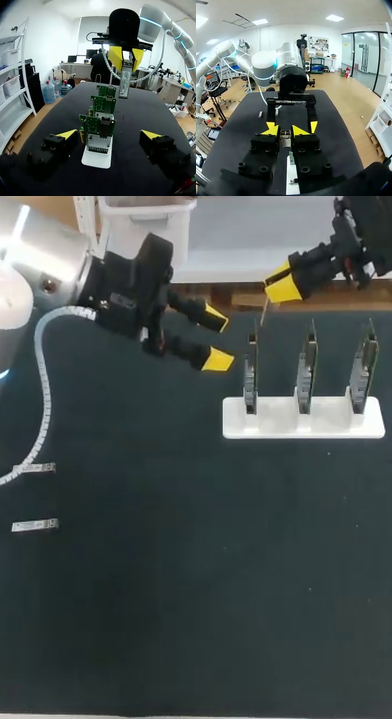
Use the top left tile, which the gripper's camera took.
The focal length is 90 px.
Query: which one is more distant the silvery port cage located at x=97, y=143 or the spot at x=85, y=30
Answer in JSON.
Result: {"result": "spot at x=85, y=30"}
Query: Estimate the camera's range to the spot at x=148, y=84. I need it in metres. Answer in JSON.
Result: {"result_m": 2.4}
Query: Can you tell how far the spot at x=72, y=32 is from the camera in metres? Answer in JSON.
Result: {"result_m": 2.5}
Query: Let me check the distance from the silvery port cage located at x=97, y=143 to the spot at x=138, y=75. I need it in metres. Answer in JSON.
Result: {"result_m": 2.7}
